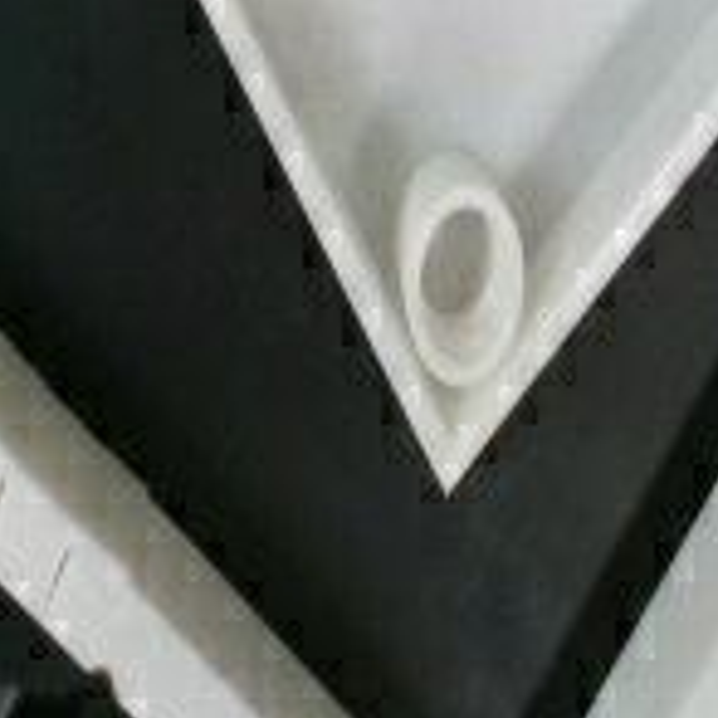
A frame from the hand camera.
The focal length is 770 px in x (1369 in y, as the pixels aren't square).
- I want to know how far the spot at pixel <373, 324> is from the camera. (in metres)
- approx. 0.205 m
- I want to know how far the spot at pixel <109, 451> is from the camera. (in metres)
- approx. 0.238 m
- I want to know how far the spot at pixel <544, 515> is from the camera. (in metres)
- approx. 0.254 m
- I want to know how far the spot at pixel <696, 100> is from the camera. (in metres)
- approx. 0.207 m
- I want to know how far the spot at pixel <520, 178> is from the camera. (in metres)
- approx. 0.229 m
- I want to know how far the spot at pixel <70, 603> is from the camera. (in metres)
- approx. 0.218 m
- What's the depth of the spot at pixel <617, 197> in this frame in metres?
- approx. 0.214 m
